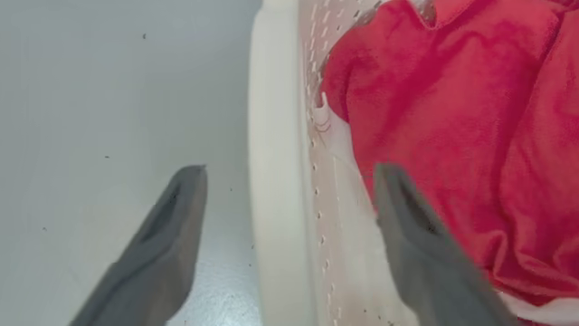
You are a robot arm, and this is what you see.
In this image, the depth of the point at 529,265 is roughly 20.0 cm.
With the point at 365,39 set to zero depth, the point at 156,107 sits at 5.0 cm.
Measured from the camera, the point at 451,187 is 22.0 cm away.
The point at 219,29 is at a depth of 25.8 cm.
The picture puts the point at 145,86 at a depth of 26.1 cm.
